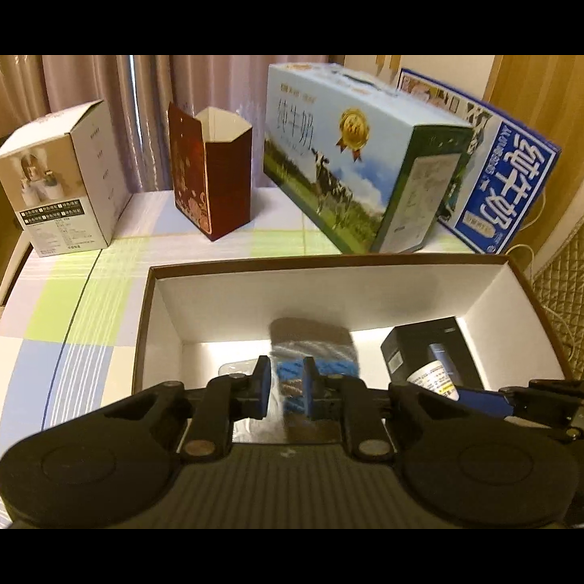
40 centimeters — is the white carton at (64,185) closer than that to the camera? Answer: Yes
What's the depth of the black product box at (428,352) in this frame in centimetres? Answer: 25.5 centimeters
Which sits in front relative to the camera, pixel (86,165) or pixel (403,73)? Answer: Pixel (86,165)
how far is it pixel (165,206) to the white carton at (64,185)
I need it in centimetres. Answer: 17.5 centimeters
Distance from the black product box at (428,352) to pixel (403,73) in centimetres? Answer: 42.1 centimeters
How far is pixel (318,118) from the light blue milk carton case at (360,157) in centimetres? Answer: 8.0 centimeters
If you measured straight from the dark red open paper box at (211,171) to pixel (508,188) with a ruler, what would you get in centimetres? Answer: 39.7 centimeters
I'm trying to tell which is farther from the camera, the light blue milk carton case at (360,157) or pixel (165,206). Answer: Pixel (165,206)
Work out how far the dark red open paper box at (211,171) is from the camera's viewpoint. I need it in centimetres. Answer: 29.9 centimeters
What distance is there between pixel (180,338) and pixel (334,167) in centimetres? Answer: 25.4 centimeters
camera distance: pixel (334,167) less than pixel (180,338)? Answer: No
